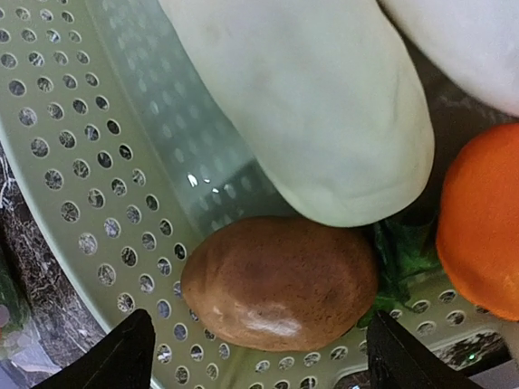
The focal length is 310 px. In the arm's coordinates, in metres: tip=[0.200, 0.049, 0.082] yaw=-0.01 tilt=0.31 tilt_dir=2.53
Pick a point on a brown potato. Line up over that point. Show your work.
Brown potato: at (282, 281)
Where the gripper would land: (273, 298)
Gap right in the image ≈ 0.002 m
Gap up in the image ≈ 0.005 m
Image right, in the arm's axes = (cos(yaw), sin(yaw)) = (cos(-0.01), sin(-0.01)) = (1.000, -0.010)
Image up, in the arm's axes = (-sin(yaw), cos(yaw)) = (0.010, 1.000)
Move = gap right × image right + gap up × image up = 0.002 × (1.000, -0.010) + 0.005 × (0.010, 1.000) = (0.002, 0.005) m
New position = tip + move = (0.200, 0.049) + (0.002, 0.005) = (0.202, 0.054) m
Length of the move = √(0.002² + 0.005²) = 0.005 m
Lined up to begin with (within 0.02 m)? 0.005 < 0.02, so yes
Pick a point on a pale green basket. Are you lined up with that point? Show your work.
Pale green basket: at (61, 136)
Where the gripper would land: (273, 298)
Gap right in the image ≈ -0.099 m
Gap up in the image ≈ 0.059 m
Image right, in the arm's axes = (cos(yaw), sin(yaw)) = (cos(-0.01), sin(-0.01)) = (1.000, -0.010)
Image up, in the arm's axes = (-sin(yaw), cos(yaw)) = (0.010, 1.000)
Move = gap right × image right + gap up × image up = -0.099 × (1.000, -0.010) + 0.059 × (0.010, 1.000) = (-0.098, 0.060) m
New position = tip + move = (0.200, 0.049) + (-0.098, 0.060) = (0.102, 0.109) m
Length of the move = √((-0.098)² + 0.060²) = 0.115 m
Lined up (within 0.02 m)? 0.115 ≥ 0.02, so no
